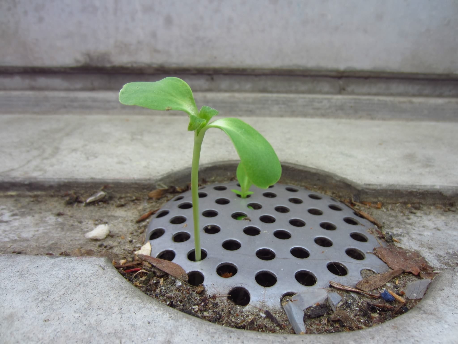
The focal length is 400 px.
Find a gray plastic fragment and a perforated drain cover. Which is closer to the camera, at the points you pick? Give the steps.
Gray plastic fragment: at (309, 298), depth ≈ 15.3 cm
Perforated drain cover: at (265, 242), depth ≈ 18.3 cm
Comparison: 15.3 < 18.3
Closer: gray plastic fragment
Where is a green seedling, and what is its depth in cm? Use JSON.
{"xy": [236, 129], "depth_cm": 13.4}
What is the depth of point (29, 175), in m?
0.236
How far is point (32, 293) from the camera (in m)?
0.148
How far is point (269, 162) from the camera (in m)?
0.128
